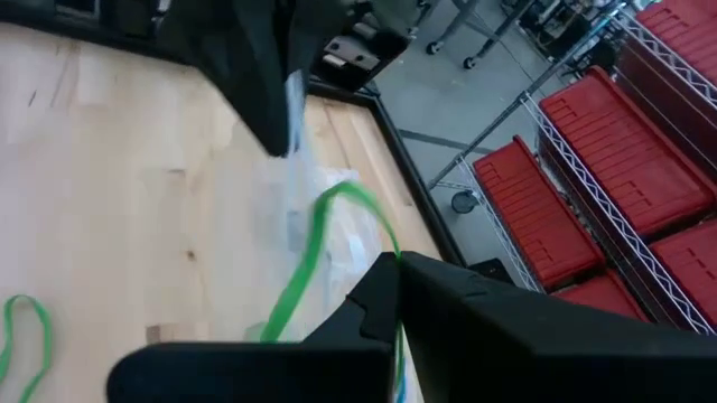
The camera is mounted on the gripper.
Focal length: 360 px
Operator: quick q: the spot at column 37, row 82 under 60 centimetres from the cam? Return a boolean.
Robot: true
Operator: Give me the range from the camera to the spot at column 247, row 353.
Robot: 3.7 centimetres
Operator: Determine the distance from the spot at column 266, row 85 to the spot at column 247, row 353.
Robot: 12.5 centimetres
